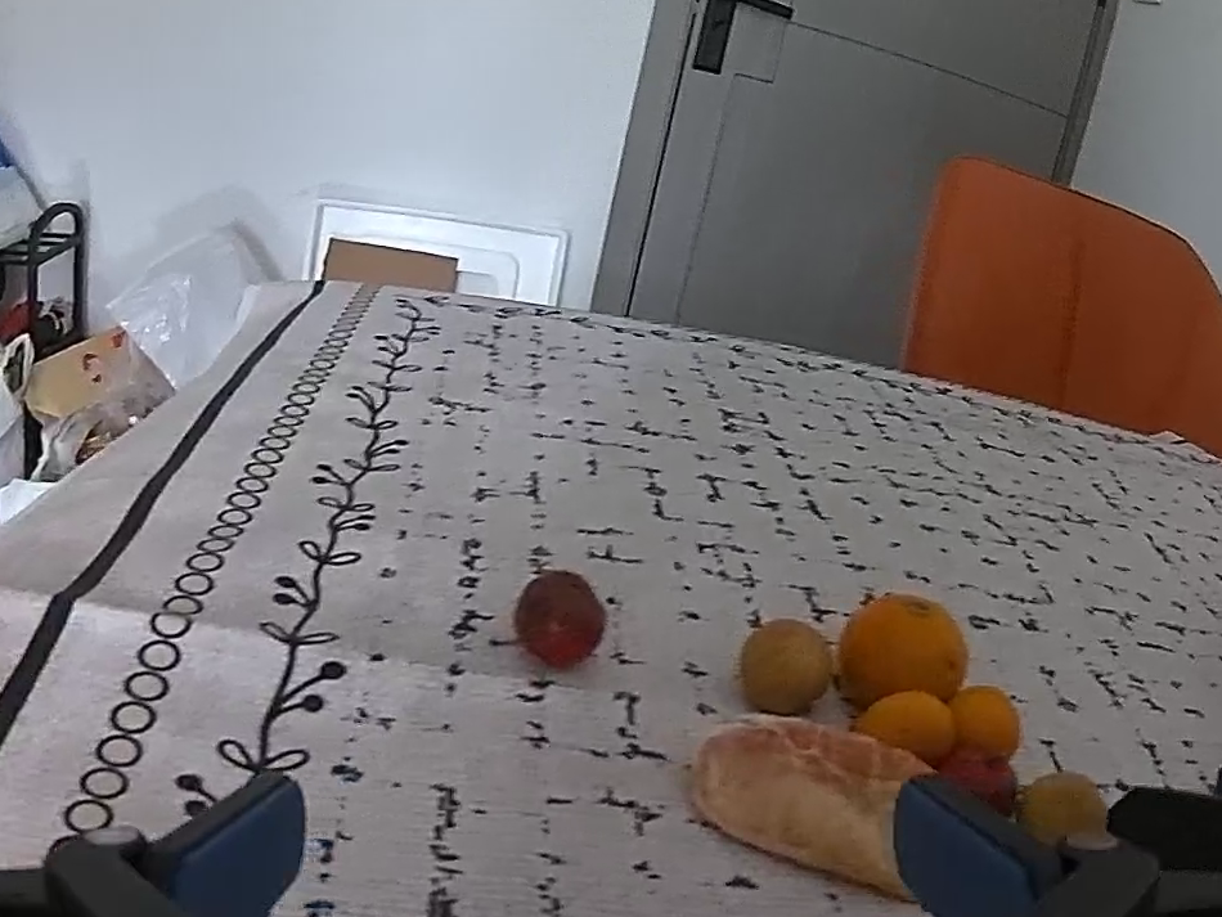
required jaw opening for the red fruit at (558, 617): 0.024 m
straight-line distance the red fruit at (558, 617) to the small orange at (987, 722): 0.119 m
